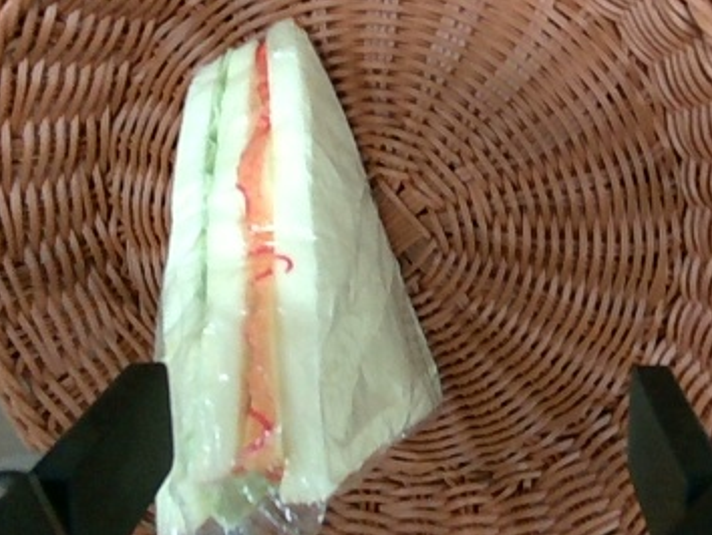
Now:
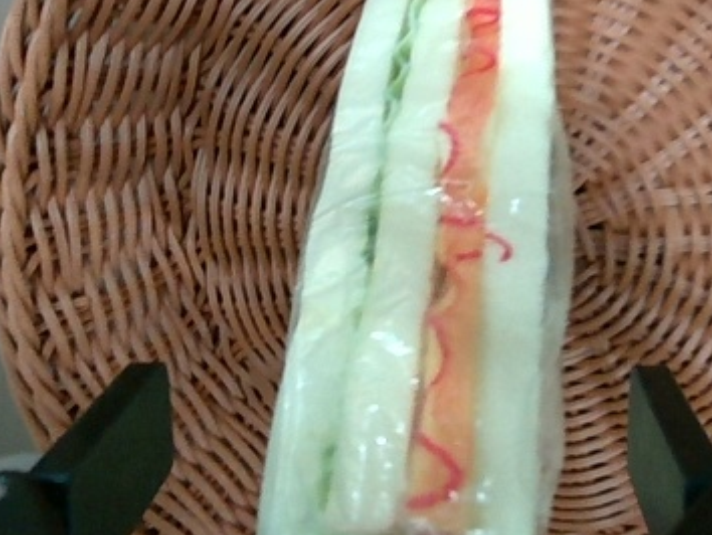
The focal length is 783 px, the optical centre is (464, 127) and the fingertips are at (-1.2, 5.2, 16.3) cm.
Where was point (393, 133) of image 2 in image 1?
[209, 199]
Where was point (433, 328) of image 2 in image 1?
[242, 333]
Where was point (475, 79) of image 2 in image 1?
[256, 143]
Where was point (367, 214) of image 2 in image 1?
[196, 263]
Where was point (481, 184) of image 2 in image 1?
[267, 220]
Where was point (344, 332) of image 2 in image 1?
[182, 354]
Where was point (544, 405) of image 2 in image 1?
[336, 364]
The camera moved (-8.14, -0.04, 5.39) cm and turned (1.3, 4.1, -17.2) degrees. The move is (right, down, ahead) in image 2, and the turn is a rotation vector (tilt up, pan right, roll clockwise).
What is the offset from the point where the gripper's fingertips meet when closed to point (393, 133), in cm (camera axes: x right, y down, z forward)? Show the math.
In image 1: (209, 199)
Lens distortion: small
With the camera's turn undone = (209, 199) rotated by (-1.3, -4.1, 17.2) degrees = (133, 129)
Disparity in x = 133 - 393 = -260 px
Pixels from centre = 133 - 464 = -331 px
Depth = (focal length × move right - pixels from centre × move ahead) / disparity = (783 × (-8.14) - (-331) × 5.39) / (-260) = (-6373.62 - (-1784.09)) / (-260) = -4589.53 / (-260) = 17.7 cm
Right of the camera = (x - centre x) × depth / focal length = (393 - 464) × 17.7 / 783 = -1.6 cm
Down from the camera = (y - centre y) × depth / focal length = (133 - 127) × 17.7 / 783 = 0.1 cm
From the fingertips = (right, down, depth) - fingertips = (-1.6, 0.1, 17.7) - (-1.2, 5.2, 16.3) = (-0.4, -5.1, 1.4) cm
If I closed now, would that point be between the fingertips? no
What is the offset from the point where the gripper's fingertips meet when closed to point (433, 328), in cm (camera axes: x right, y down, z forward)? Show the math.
In image 1: (242, 333)
Lens distortion: small
With the camera's turn undone = (242, 333) rotated by (-1.3, -4.1, 17.2) degrees = (124, 272)
Disparity in x = 124 - 433 = -309 px
Pixels from centre = 124 - 464 = -340 px
Depth = (focal length × move right - pixels from centre × move ahead) / disparity = (783 × (-8.14) - (-340) × 5.39) / (-309) = (-6373.62 - (-1832.6)) / (-309) = -4541.02 / (-309) = 14.7 cm
Right of the camera = (x - centre x) × depth / focal length = (433 - 464) × 14.7 / 783 = -0.6 cm
Down from the camera = (y - centre y) × depth / focal length = (328 - 127) × 14.7 / 783 = 3.8 cm
From the fingertips = (right, down, depth) - fingertips = (-0.6, 3.8, 14.7) - (-1.2, 5.2, 16.3) = (0.6, -1.4, -1.6) cm
If I closed now, would that point be between the fingertips? maybe
